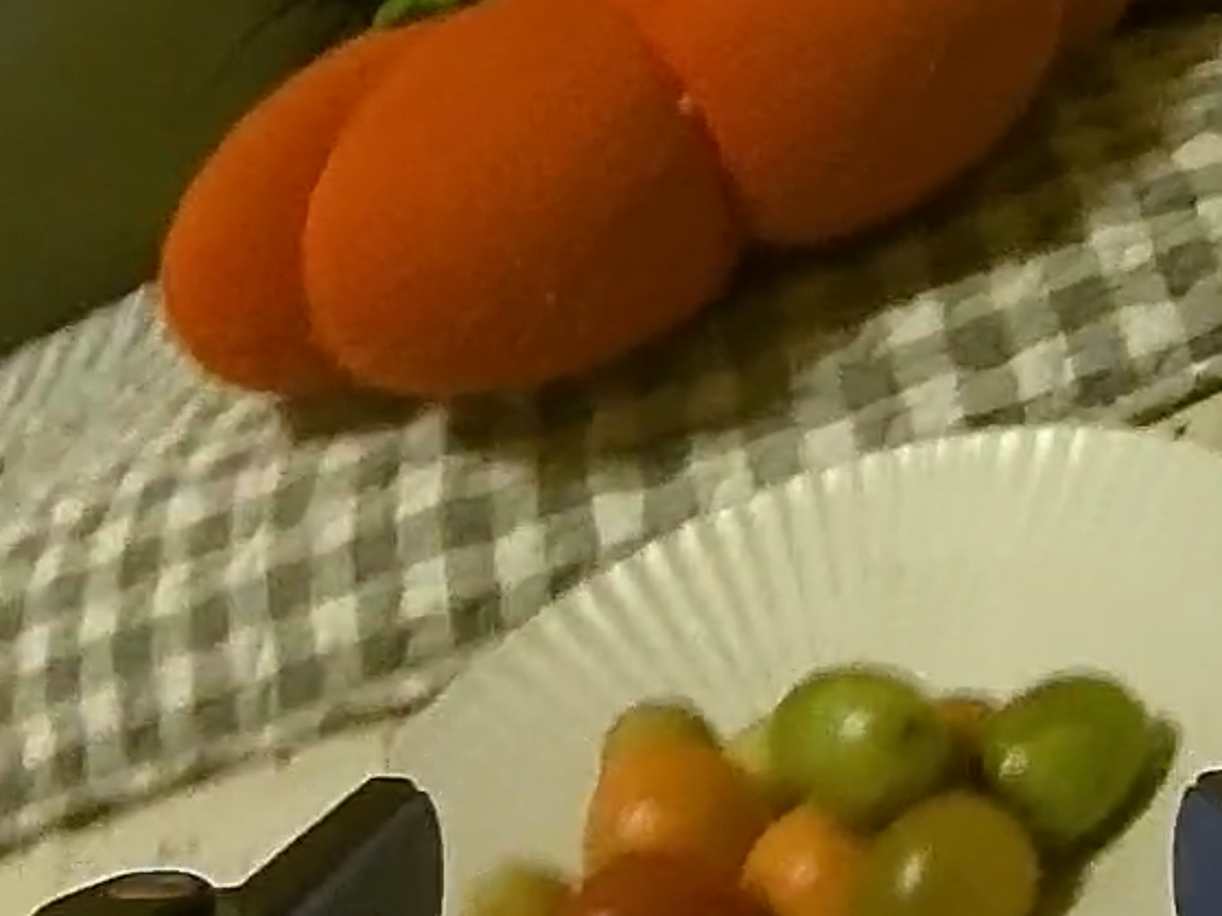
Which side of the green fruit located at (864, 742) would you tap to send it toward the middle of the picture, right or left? right
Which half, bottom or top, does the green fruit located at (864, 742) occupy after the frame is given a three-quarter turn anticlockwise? bottom
